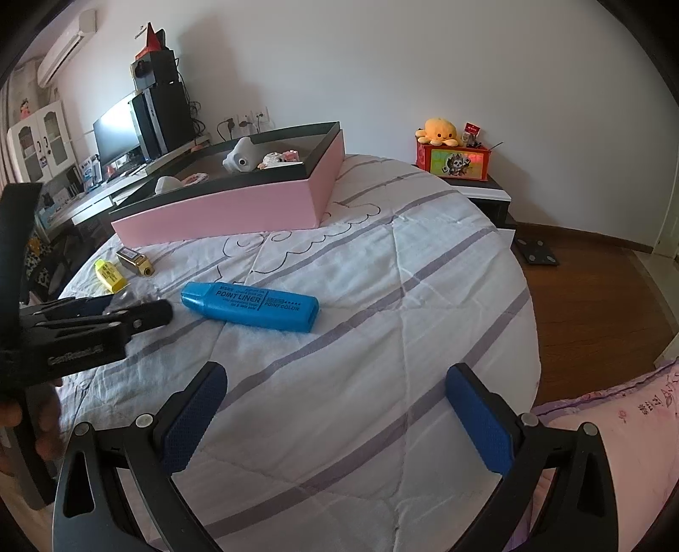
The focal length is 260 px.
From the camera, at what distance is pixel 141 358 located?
138mm

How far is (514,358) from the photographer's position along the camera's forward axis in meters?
0.108

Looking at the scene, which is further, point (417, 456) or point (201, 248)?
point (201, 248)

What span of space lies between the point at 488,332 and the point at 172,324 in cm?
19.9

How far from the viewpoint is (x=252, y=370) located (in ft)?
0.412

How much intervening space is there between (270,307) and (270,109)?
130.7cm

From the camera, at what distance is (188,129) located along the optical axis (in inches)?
39.53

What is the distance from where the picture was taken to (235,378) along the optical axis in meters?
0.123

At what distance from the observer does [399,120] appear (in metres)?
1.031

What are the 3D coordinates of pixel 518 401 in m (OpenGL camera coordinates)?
(0.087, -0.052, -0.092)

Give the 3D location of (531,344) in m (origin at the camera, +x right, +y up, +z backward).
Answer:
(0.109, -0.029, -0.112)

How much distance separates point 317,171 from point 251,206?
0.066 meters

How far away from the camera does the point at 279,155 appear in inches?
12.55

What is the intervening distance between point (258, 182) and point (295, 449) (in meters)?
0.192

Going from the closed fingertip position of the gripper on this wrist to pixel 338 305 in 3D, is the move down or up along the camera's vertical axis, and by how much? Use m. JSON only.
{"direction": "up", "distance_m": 0.028}

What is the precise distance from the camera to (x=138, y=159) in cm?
106.0

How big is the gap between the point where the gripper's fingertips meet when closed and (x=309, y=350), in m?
0.015

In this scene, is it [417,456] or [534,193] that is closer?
[417,456]

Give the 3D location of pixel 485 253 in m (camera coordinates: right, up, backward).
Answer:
(0.110, 0.027, -0.166)

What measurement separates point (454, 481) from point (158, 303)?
0.642 ft

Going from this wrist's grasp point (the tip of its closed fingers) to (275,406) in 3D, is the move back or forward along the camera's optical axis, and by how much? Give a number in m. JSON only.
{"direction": "back", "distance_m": 0.020}

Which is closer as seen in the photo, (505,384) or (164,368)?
(505,384)

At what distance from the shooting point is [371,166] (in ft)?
1.028

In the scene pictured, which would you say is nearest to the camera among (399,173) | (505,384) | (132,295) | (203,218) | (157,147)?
(505,384)

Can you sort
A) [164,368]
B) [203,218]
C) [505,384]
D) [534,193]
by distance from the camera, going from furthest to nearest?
[534,193]
[203,218]
[164,368]
[505,384]

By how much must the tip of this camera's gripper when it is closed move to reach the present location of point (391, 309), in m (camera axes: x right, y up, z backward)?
(0.031, 0.026, -0.014)
